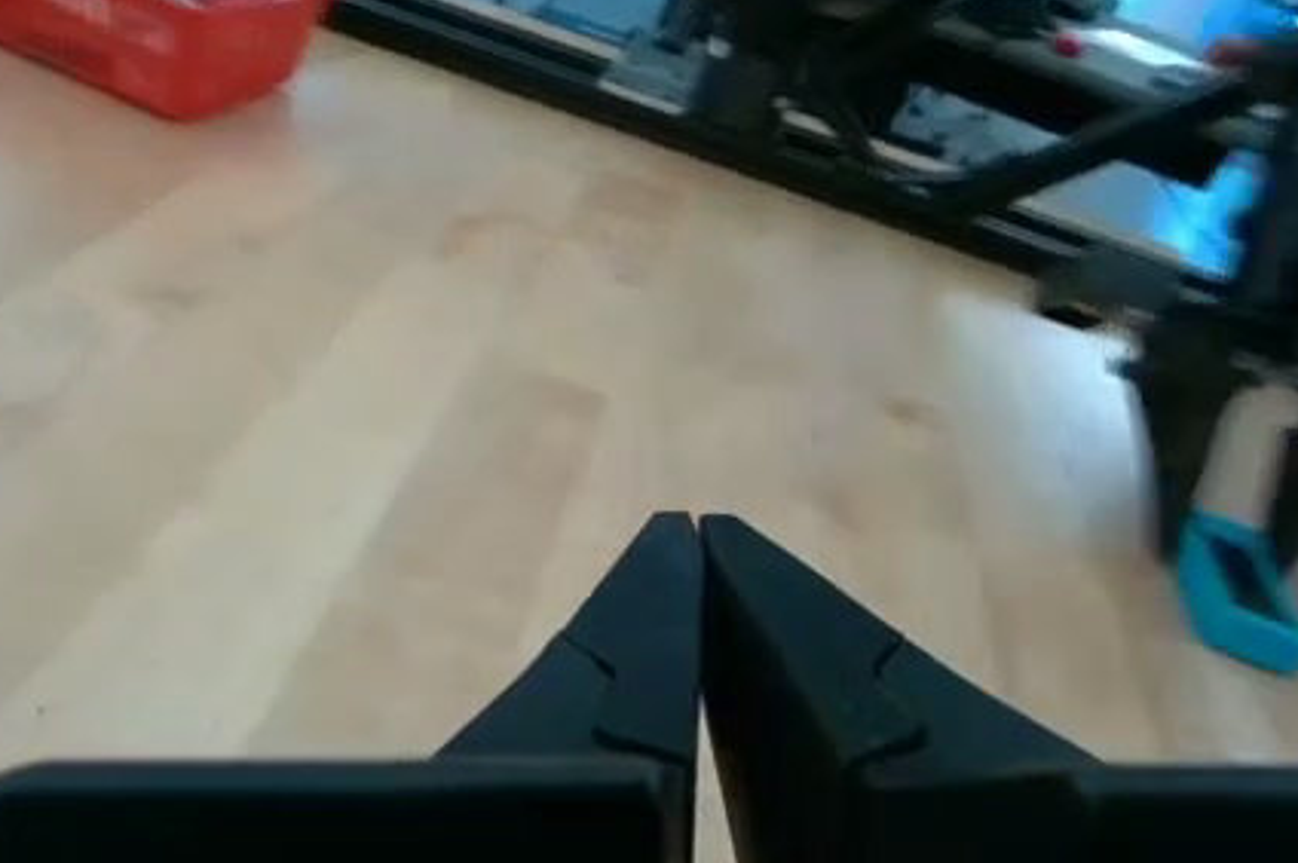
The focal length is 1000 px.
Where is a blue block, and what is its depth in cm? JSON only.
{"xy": [1268, 641], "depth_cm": 32.7}
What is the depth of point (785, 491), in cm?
34.1
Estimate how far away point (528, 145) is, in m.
0.537
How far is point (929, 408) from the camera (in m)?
0.420
